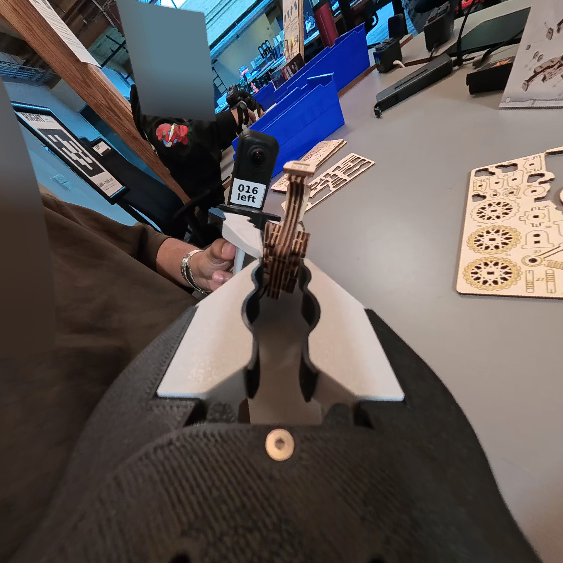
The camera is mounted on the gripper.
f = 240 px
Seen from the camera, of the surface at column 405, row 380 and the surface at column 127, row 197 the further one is the surface at column 127, row 197.
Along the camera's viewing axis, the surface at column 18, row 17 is 1239 mm out.
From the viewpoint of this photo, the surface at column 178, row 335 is 81 mm away.
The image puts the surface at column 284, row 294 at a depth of 310 mm.
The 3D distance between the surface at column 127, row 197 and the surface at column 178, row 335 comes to 1354 mm.
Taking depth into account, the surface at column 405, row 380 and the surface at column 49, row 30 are 2237 mm apart.
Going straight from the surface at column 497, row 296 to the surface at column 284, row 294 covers 207 mm.
